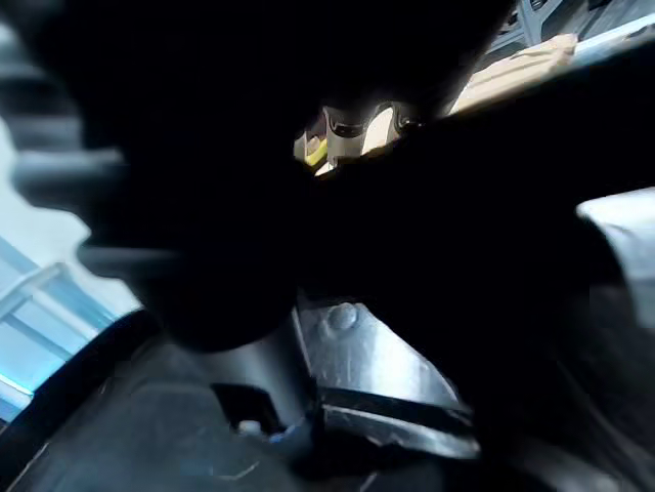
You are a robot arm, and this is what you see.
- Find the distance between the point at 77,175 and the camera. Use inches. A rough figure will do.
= 2
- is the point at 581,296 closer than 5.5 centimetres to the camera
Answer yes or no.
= no
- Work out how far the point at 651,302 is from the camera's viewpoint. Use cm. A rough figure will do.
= 7
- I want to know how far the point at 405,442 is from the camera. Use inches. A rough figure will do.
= 4
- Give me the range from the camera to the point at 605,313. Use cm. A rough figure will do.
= 7
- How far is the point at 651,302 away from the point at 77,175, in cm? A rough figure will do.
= 12
